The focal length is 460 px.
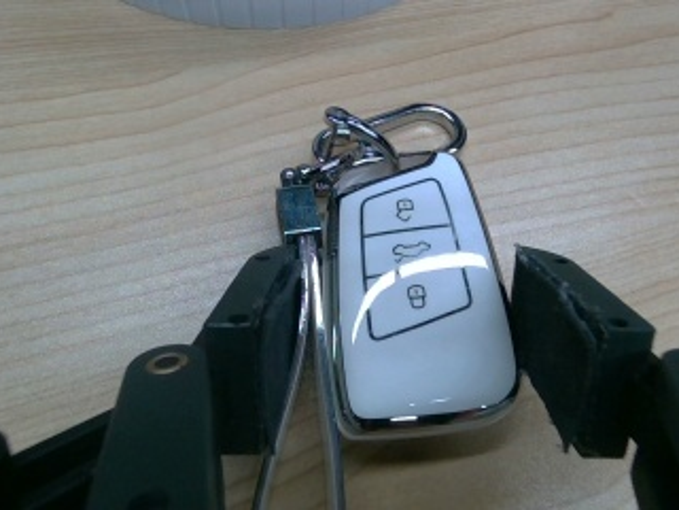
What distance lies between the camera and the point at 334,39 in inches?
6.10

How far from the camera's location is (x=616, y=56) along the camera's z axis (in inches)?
6.21

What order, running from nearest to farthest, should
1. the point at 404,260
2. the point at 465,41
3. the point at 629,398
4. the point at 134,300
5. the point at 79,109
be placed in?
1. the point at 629,398
2. the point at 404,260
3. the point at 134,300
4. the point at 79,109
5. the point at 465,41

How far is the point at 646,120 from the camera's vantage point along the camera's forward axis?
0.475ft

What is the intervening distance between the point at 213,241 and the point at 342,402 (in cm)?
5.9

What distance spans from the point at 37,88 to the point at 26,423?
0.10m

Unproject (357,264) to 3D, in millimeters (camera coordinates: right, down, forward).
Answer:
(4, 2, 92)

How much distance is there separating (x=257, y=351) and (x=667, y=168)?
0.14 meters

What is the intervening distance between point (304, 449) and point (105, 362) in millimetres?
49

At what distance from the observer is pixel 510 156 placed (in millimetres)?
136

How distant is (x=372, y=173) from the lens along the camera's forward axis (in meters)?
0.11

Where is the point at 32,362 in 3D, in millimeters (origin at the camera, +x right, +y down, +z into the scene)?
(-68, 24, 105)

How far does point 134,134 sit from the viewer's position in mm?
134

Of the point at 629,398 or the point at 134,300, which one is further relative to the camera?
the point at 134,300

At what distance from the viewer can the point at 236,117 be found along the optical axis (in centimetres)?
13.8

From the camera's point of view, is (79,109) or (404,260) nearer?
(404,260)

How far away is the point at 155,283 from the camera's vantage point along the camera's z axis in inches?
4.49

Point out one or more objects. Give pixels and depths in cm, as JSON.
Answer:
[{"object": "white car key fob", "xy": [421, 309], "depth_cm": 8.6}, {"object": "silver carabiner clip", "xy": [410, 120], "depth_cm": 14.0}, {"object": "wooden table", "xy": [71, 192], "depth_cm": 12.5}]
